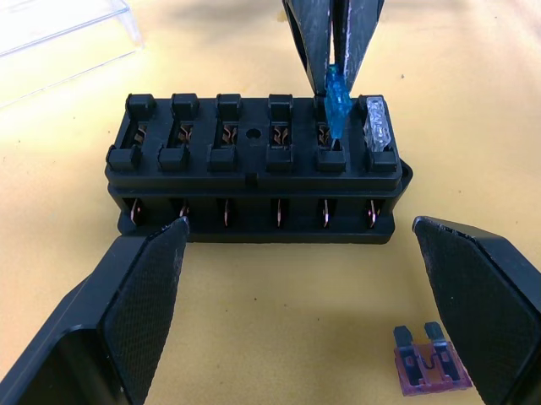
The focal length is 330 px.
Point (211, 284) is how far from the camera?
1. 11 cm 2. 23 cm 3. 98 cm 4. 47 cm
1

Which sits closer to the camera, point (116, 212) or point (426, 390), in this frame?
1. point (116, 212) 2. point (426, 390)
2

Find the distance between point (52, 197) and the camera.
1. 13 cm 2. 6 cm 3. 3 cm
1

